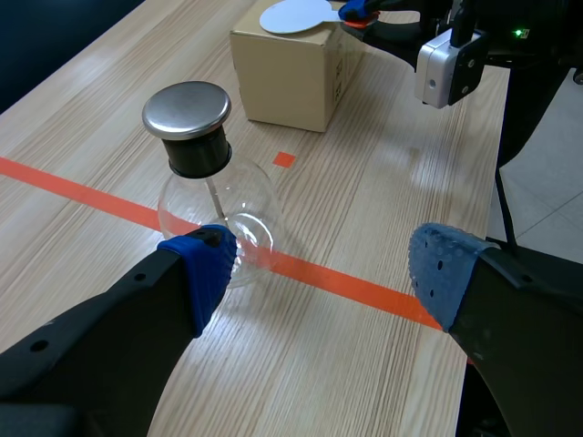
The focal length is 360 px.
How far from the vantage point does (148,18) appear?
22.75 inches

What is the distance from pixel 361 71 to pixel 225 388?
15.67 inches

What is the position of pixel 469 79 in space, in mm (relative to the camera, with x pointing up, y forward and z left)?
(103, 250, -124)

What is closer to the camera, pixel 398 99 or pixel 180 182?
pixel 180 182

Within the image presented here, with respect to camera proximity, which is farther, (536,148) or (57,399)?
(536,148)

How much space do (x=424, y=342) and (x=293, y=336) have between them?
98 mm

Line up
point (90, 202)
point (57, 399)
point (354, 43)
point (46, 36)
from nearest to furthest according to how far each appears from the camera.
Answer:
point (57, 399) < point (90, 202) < point (354, 43) < point (46, 36)

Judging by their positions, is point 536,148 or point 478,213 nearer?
point 478,213

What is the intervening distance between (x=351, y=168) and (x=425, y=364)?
7.74 inches

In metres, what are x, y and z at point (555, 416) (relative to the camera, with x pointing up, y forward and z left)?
(-0.040, 0.074, -0.055)

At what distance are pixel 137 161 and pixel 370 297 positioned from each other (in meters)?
0.286

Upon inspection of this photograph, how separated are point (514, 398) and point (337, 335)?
19.3cm

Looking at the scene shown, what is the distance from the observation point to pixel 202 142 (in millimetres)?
201

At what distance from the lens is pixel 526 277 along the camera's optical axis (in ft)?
0.281

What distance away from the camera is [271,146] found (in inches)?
15.49

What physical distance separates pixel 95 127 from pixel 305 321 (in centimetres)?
34.9

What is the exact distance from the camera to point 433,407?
0.241 meters

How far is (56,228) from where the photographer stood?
0.347 meters

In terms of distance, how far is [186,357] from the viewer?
27.0 cm

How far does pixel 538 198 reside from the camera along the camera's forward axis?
1.260 metres

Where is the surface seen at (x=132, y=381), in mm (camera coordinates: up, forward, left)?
(-37, 83, 38)

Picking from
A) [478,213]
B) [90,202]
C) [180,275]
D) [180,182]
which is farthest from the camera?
[90,202]

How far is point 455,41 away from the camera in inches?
9.06
